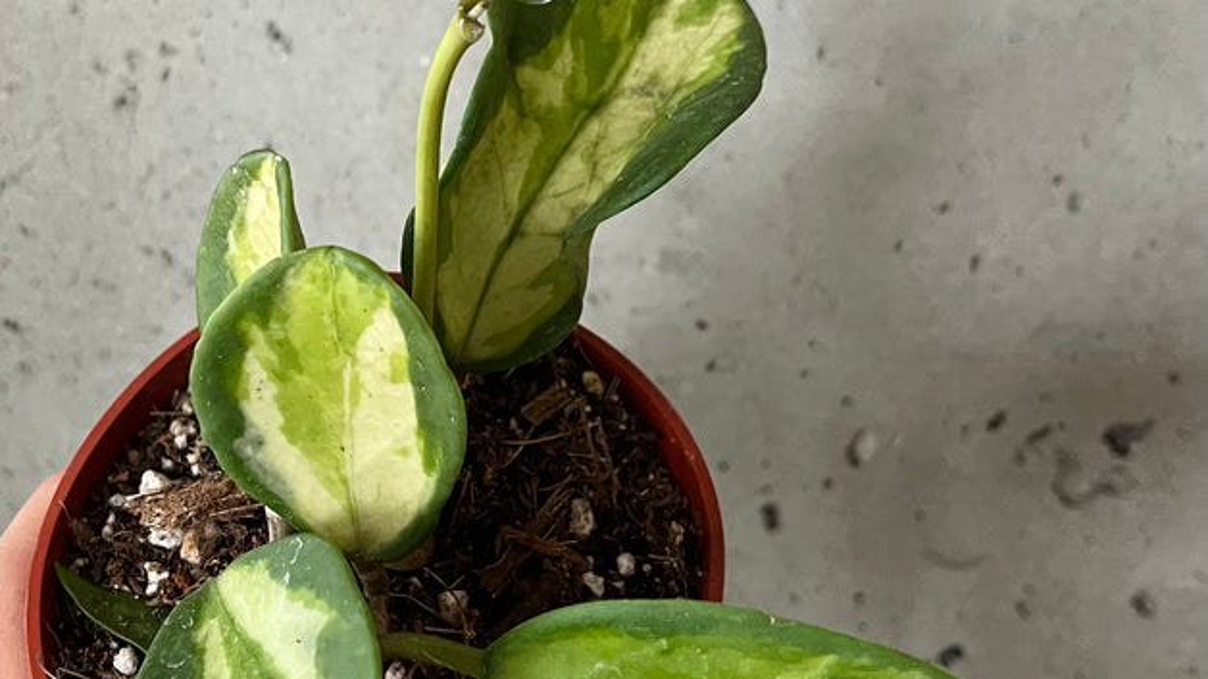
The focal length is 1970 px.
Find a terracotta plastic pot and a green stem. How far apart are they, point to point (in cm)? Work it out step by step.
Terracotta plastic pot: at (120, 439), depth ~ 28.4 cm
Green stem: at (431, 139), depth ~ 22.3 cm
Difference in the image plane ~ 5.9 cm
Depth difference = 28.4 - 22.3 = 6.1 cm
Distance = sqrt(difference in the image plane**2 + depth difference**2) = sqrt(5.9**2 + 6.1**2) = 8.5 cm
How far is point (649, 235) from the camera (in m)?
0.374
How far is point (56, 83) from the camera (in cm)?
37.7
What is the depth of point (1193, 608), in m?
0.373
